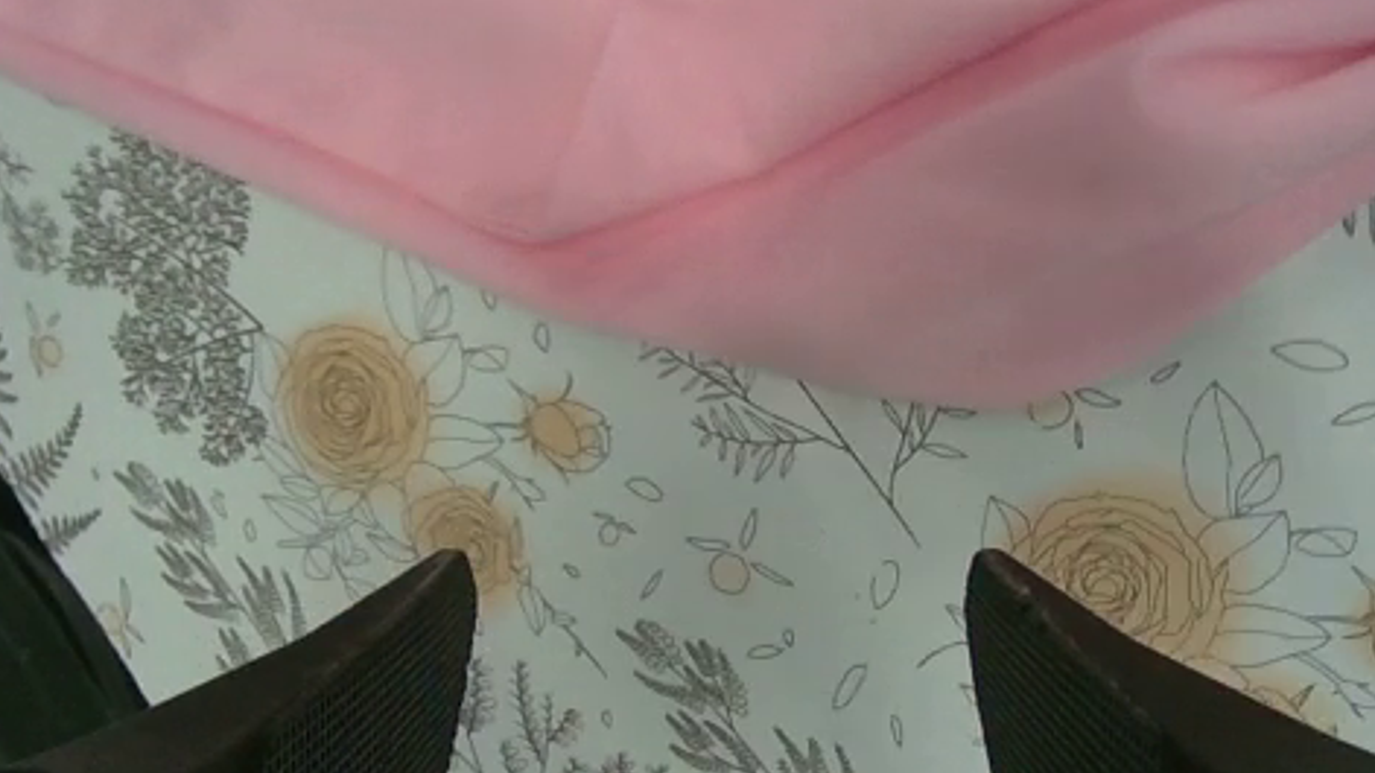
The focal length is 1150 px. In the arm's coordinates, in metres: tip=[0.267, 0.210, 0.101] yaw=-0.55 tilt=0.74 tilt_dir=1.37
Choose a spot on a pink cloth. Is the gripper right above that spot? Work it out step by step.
Pink cloth: at (880, 51)
Spot straight below the gripper: (855, 443)
Gap right in the picture ≈ 0.005 m
Gap up in the picture ≈ 0.074 m
Picture right, in the arm's axes = (cos(yaw), sin(yaw)) = (cos(-0.55), sin(-0.55)) = (0.853, -0.523)
Picture up, in the arm's axes = (-sin(yaw), cos(yaw)) = (0.523, 0.853)
Move = gap right × picture right + gap up × picture up = 0.005 × (0.853, -0.523) + 0.074 × (0.523, 0.853) = (0.043, 0.061) m
Target = tip + move = (0.267, 0.210) + (0.043, 0.061) = (0.310, 0.271) m
Length of the move = √(0.043² + 0.061²) = 0.075 m
Lined up (within 0.02 m)? 0.075 ≥ 0.02, so no
